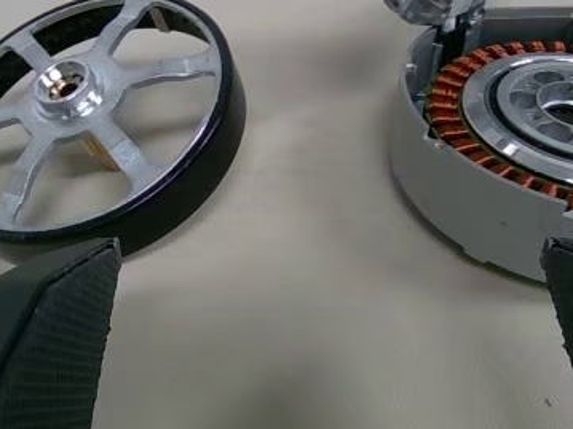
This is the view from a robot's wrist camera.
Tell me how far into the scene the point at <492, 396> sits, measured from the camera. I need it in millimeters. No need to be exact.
125
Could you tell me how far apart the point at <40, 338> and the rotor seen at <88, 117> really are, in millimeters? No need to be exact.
97
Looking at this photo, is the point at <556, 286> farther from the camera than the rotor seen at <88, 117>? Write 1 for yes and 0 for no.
0
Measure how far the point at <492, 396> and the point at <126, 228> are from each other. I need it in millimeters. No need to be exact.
87
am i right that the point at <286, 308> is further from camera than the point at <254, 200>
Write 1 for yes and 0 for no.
0
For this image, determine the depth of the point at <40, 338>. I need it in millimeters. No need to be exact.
70
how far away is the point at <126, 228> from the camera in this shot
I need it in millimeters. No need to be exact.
146
